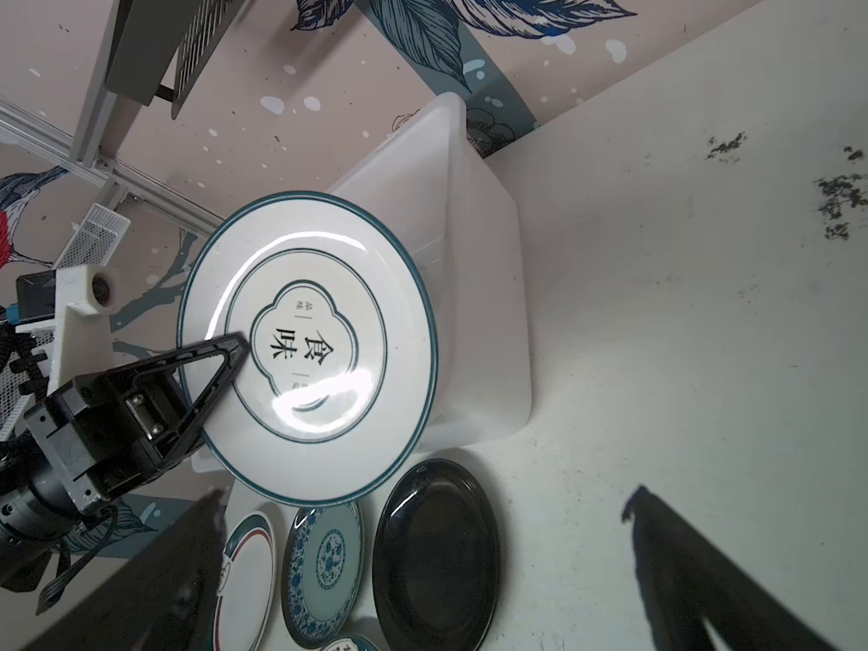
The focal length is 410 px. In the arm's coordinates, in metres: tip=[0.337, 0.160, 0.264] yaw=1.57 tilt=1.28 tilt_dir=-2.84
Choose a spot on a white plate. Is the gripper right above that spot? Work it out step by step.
White plate: at (304, 276)
Where the gripper would land: (727, 587)
Offset right in the picture: about -0.118 m
Offset up in the picture: about 0.145 m
Picture right, in the arm's axes = (cos(yaw), sin(yaw)) = (cos(1.57), sin(1.57)) = (0.001, 1.000)
Picture up, in the arm's axes = (-sin(yaw), cos(yaw)) = (-1.000, 0.001)
Move = offset right * picture right + offset up * picture up = -0.118 * (0.001, 1.000) + 0.145 * (-1.000, 0.001) = (-0.145, -0.118) m
Goal = tip + move = (0.337, 0.160) + (-0.145, -0.118) = (0.192, 0.042) m
Distance to move = sqrt((-0.145)^2 + (-0.118)^2) = 0.187 m
Lined up (within 0.02 m)? 0.187 >= 0.02, so no
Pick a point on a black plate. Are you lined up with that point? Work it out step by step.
Black plate: at (437, 538)
Where the gripper would land: (727, 587)
Offset right in the picture: about -0.218 m
Offset up in the picture: about 0.047 m
Picture right, in the arm's axes = (cos(yaw), sin(yaw)) = (cos(1.57), sin(1.57)) = (0.001, 1.000)
Picture up, in the arm's axes = (-sin(yaw), cos(yaw)) = (-1.000, 0.001)
Move = offset right * picture right + offset up * picture up = -0.218 * (0.001, 1.000) + 0.047 * (-1.000, 0.001) = (-0.047, -0.218) m
Goal = tip + move = (0.337, 0.160) + (-0.047, -0.218) = (0.290, -0.058) m
Distance to move = sqrt((-0.047)^2 + (-0.218)^2) = 0.223 m
Lined up (within 0.02 m)? 0.223 >= 0.02, so no
